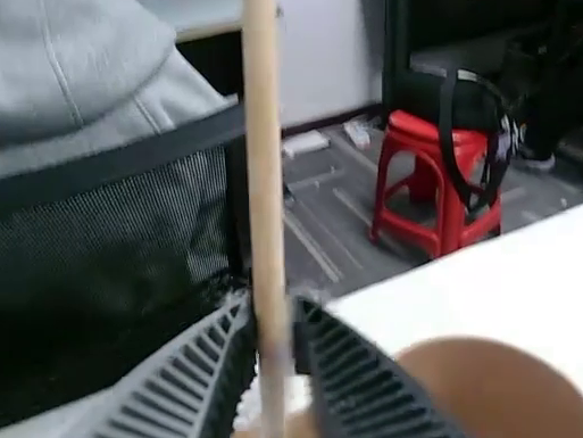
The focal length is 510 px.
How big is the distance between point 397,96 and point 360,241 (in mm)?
446

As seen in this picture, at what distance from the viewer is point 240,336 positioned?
0.378ft

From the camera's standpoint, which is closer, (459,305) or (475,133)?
(459,305)

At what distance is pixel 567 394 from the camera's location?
0.175 m

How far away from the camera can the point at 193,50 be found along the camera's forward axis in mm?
1665

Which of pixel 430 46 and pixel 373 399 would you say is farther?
pixel 430 46

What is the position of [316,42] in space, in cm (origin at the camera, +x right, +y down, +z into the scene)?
(10.4, -73.3, 213.1)

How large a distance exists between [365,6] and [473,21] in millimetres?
463

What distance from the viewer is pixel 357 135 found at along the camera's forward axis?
2.104 metres

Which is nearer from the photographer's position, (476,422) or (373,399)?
(373,399)

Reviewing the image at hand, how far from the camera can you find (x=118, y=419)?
0.087 metres

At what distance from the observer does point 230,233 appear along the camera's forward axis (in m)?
0.494

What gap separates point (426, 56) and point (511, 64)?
1.121 ft

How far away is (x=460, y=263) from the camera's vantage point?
1.598 ft

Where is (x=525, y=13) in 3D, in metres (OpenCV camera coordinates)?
(1.018, -0.895, 2.243)

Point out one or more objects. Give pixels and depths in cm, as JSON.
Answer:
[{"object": "wooden chopstick", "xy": [260, 110], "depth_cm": 10.8}]

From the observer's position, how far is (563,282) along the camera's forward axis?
1.489ft
